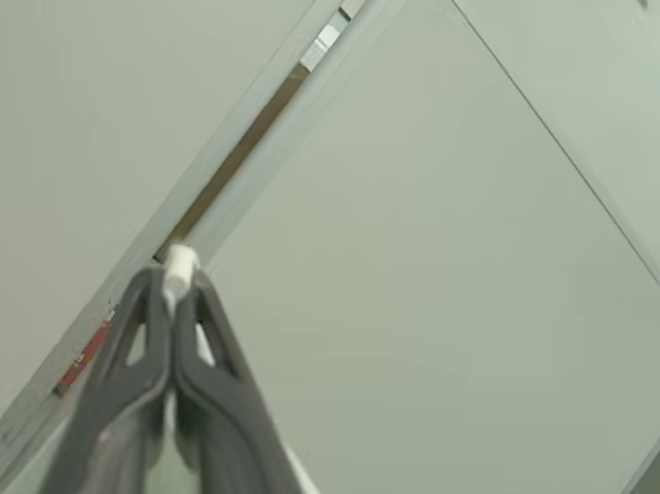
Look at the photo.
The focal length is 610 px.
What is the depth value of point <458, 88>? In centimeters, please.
Estimated at 88.3 cm.
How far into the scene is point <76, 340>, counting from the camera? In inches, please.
Depth: 25.4 in.
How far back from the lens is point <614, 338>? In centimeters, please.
118.7 cm, roughly.
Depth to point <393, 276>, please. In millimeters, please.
Estimated at 882 mm.
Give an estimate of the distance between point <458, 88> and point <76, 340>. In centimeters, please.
They're about 59.5 cm apart.
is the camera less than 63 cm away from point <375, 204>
no
